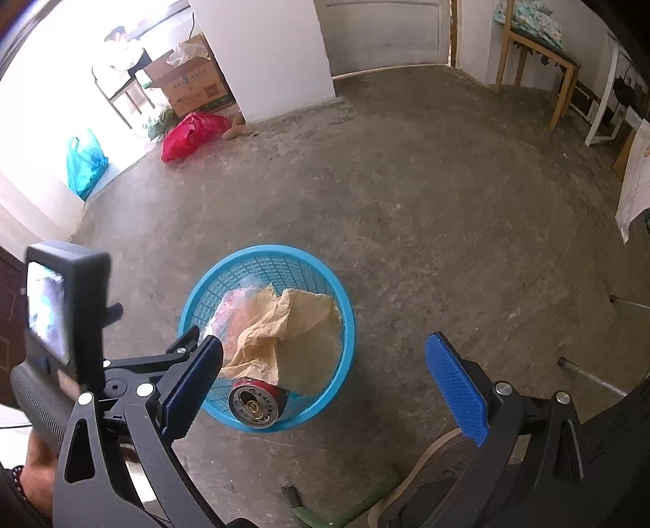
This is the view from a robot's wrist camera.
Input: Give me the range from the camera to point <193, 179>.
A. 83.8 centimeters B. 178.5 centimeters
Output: A.
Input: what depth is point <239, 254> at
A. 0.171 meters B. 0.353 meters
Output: B.
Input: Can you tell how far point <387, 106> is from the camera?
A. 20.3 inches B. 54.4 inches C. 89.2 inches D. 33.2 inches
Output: D.
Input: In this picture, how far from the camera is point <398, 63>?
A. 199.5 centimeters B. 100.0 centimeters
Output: B.
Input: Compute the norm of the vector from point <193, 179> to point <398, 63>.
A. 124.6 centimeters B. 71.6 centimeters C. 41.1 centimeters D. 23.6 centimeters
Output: A.
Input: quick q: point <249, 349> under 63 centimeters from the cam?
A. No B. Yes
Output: B.
